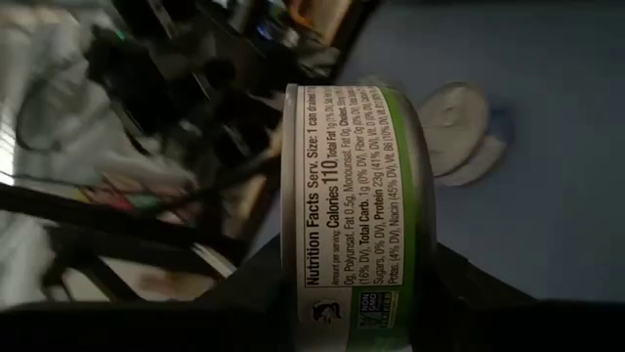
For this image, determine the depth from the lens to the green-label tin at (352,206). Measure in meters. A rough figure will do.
0.07 m
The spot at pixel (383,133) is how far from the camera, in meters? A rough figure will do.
0.08 m
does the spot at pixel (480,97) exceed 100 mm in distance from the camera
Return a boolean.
true
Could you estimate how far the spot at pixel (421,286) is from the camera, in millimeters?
75 mm
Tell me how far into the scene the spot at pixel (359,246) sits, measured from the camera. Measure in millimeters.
70 mm
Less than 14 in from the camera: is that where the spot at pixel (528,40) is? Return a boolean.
true
